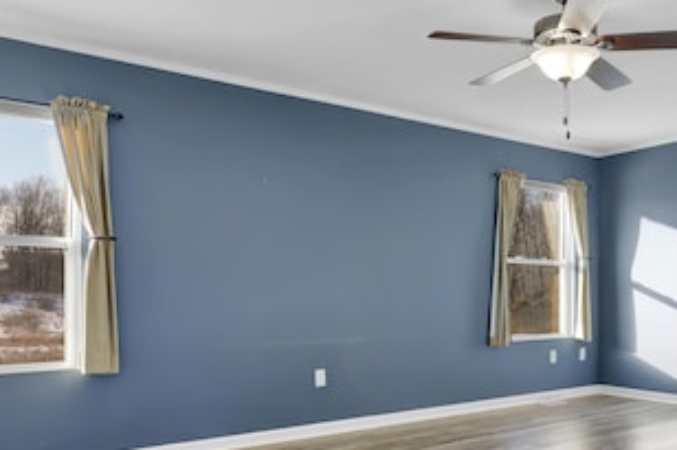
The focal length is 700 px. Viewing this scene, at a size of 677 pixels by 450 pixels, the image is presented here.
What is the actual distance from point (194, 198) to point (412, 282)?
191cm

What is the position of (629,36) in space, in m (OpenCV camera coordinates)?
(1.35, -0.88, 3.13)

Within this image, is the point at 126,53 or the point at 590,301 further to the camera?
the point at 590,301

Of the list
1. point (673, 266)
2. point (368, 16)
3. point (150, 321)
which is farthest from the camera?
point (673, 266)

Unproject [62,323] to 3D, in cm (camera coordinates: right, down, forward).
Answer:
(-165, 63, 472)

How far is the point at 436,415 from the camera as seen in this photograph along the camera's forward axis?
19.4 feet

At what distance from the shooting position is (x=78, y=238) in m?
4.77

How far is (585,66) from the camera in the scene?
346cm

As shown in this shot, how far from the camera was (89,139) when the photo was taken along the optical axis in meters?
4.75

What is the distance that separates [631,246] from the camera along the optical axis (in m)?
6.85

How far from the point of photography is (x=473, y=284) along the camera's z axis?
6285 millimetres

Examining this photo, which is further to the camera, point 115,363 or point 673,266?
point 673,266

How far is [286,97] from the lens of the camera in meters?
5.56

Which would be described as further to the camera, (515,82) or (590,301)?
(590,301)

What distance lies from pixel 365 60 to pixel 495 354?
3078 millimetres

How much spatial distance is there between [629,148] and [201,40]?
443cm

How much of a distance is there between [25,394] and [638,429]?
423 cm

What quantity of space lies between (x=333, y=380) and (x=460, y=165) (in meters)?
2.26

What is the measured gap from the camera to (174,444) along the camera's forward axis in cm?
488

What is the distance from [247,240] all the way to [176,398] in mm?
1193

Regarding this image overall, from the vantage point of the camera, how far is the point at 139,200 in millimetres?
4930

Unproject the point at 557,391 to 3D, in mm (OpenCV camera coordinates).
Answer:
(2210, 1693, 6717)

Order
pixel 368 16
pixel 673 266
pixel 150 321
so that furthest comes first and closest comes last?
1. pixel 673 266
2. pixel 150 321
3. pixel 368 16
